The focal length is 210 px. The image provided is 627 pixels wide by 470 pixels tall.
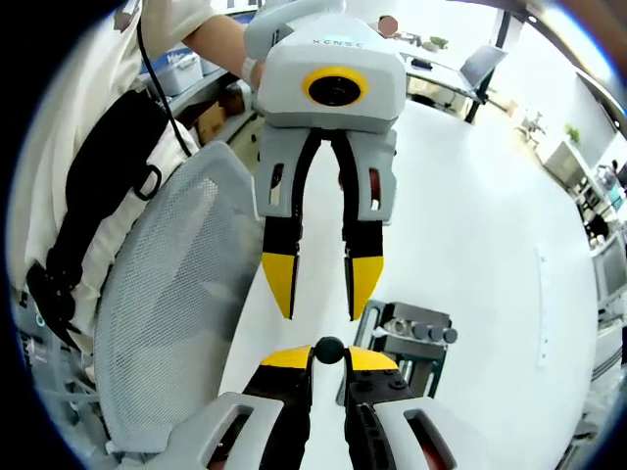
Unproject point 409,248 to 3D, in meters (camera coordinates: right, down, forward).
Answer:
(0.135, -0.001, 0.309)

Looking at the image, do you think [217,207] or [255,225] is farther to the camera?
[255,225]

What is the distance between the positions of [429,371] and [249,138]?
75.61 inches

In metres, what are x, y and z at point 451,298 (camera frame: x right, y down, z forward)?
(0.199, 0.076, 0.274)

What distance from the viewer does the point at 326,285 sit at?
0.936ft

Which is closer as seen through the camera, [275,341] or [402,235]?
[275,341]

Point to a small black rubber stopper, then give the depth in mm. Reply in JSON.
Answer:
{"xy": [328, 349], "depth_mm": 116}

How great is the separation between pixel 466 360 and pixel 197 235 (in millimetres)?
438

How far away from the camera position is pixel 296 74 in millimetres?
68

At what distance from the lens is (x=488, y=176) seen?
39.3 centimetres

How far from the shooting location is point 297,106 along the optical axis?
0.280 feet

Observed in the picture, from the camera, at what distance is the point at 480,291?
0.906 feet

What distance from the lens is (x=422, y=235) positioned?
1.043ft

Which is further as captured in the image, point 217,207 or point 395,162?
point 395,162

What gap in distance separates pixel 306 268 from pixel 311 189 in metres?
0.14

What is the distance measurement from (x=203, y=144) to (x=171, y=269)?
1.54 meters

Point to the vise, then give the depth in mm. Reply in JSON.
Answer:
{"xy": [416, 343], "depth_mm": 210}

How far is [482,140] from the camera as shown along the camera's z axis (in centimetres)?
46.9

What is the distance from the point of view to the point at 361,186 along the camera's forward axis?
0.12 m

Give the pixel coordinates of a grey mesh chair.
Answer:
[168, 295]
